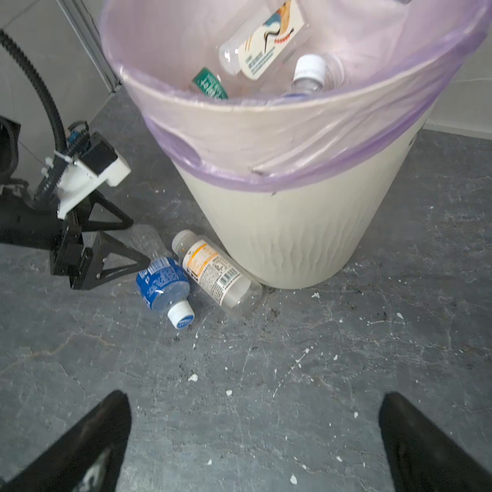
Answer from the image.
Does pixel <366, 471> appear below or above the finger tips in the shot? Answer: Below.
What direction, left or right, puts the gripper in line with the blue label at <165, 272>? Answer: Left.
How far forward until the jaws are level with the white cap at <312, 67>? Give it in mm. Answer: 240 mm.
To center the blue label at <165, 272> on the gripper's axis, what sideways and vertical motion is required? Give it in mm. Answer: 120 mm to the left, 112 mm down.
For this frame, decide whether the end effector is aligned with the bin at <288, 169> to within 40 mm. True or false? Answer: False.
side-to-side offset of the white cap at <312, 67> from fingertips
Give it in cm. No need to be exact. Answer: 6 cm to the right.
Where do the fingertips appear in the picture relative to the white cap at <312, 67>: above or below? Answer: Below.
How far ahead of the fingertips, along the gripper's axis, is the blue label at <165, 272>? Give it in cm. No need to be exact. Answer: 26 cm.
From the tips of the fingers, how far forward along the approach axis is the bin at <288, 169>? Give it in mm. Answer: 110 mm.
